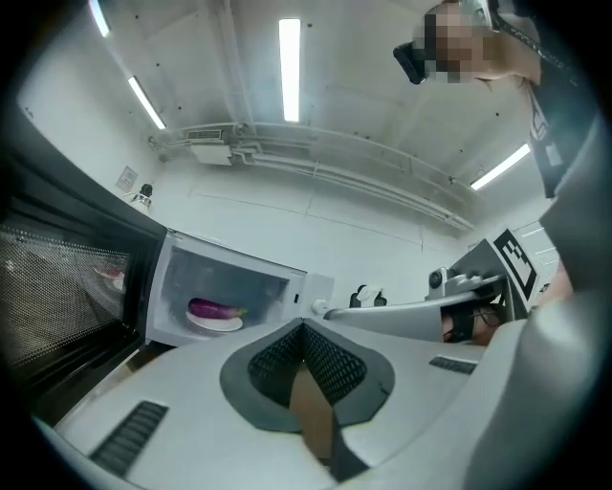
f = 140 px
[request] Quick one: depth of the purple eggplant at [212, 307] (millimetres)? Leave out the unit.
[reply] 320
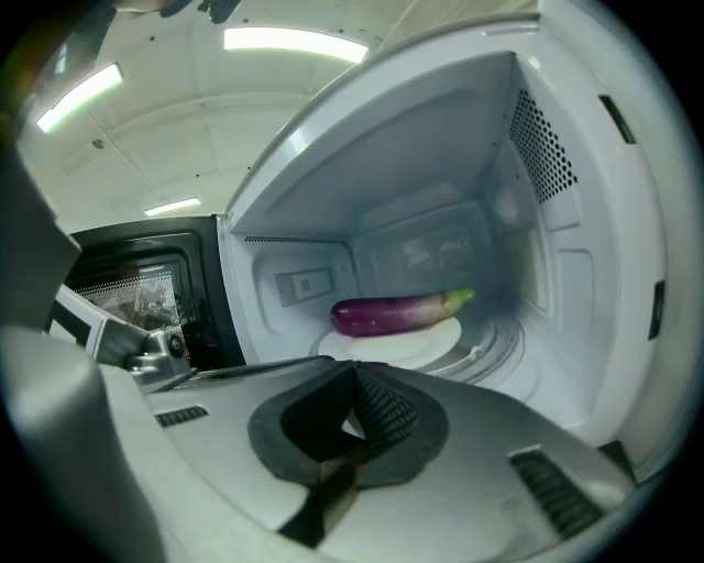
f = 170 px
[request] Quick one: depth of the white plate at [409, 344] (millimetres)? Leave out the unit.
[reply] 149
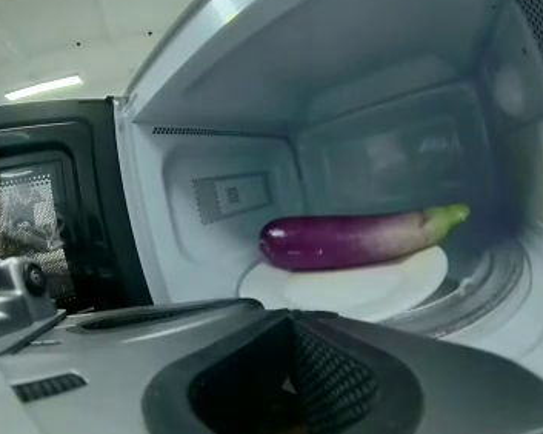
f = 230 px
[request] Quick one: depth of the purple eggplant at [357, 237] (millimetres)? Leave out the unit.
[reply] 166
